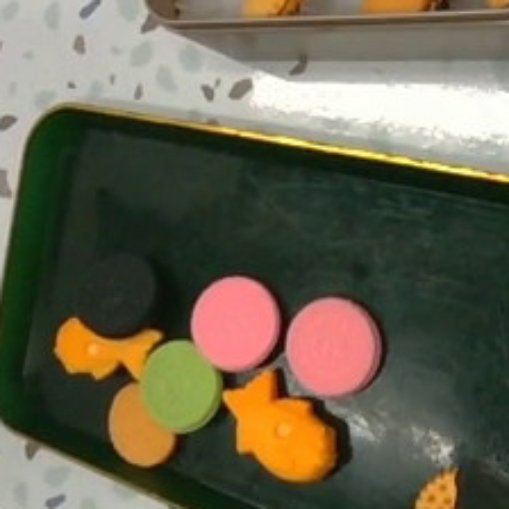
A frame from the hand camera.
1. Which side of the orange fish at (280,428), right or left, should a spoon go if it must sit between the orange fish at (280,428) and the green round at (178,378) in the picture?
left
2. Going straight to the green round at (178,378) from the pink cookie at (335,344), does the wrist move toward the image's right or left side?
left
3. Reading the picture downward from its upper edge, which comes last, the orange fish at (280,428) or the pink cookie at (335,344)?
the orange fish
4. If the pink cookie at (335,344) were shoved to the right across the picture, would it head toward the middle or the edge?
the edge
